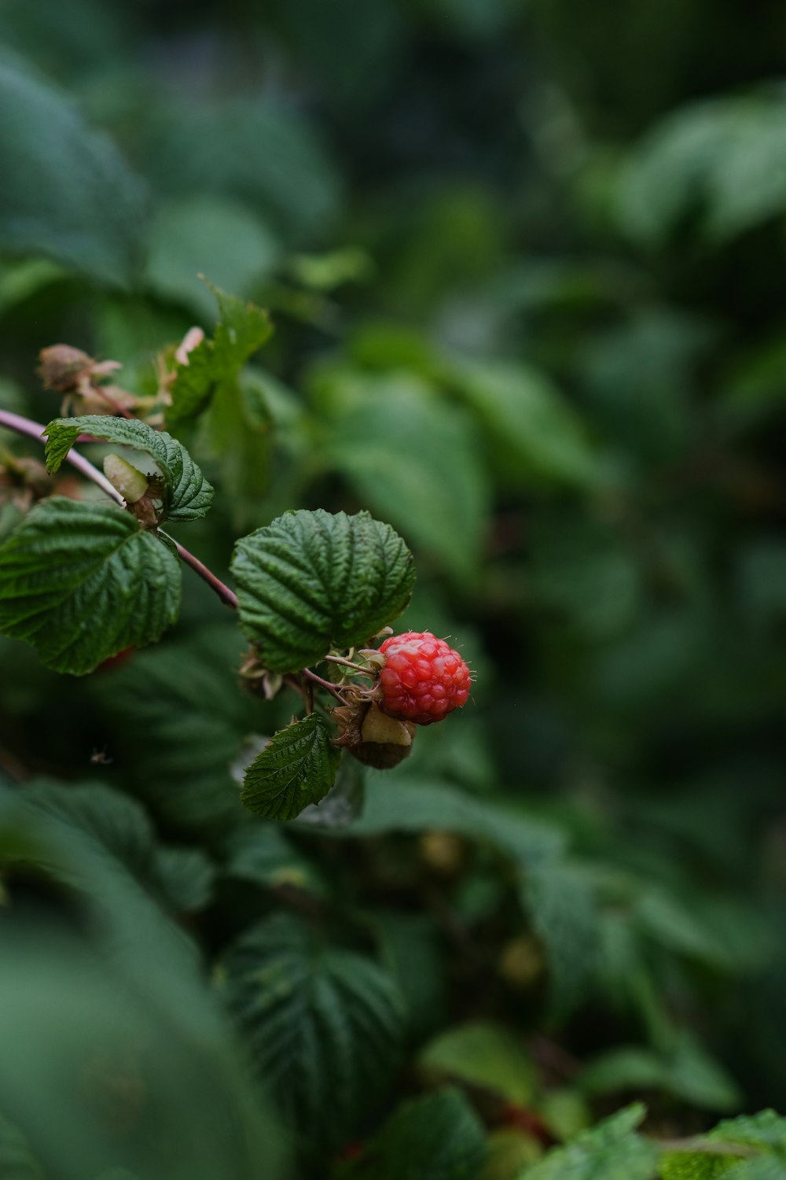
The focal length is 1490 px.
How far is the dried brown bud at (x=82, y=381) from me, looking through this camera? Reply in plain English.
Estimated at 278 mm.
How far is the green serrated leaf at (x=316, y=1026) from me, looking through this camera? Reply in plain English.
Estimated at 306 mm.
How far is the red raspberry from me, looking through this camera? Reply in plain English.
Estimated at 235 mm.
How far is the spot at pixel (x=173, y=667) from me, looking through this camera? Reply in plain English.
Estimated at 335 mm.
How far is the spot at pixel (x=189, y=880) from me, looking through this camera? Reply in plain English.
Estimated at 312 mm.
